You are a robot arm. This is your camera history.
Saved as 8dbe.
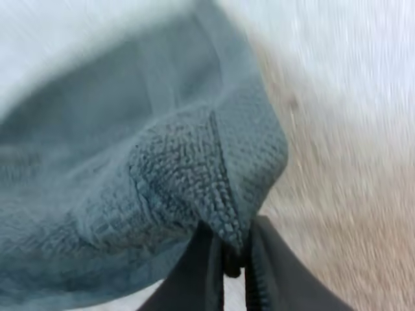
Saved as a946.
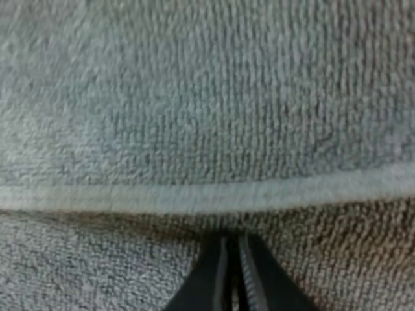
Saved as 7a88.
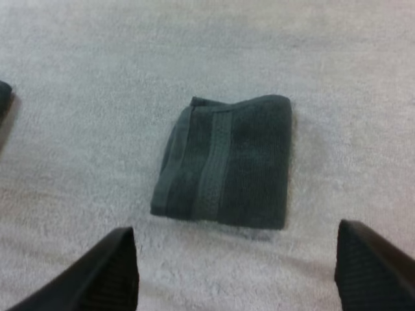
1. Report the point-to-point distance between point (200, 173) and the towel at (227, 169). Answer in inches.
1.3 inches
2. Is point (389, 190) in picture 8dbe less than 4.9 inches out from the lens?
No
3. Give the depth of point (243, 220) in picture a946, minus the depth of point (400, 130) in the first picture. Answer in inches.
-6.8 inches
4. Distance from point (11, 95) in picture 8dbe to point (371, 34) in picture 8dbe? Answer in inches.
12.1 inches
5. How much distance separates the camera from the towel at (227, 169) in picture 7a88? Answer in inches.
17.8 inches
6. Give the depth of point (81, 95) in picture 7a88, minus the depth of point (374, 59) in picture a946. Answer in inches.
17.7 inches
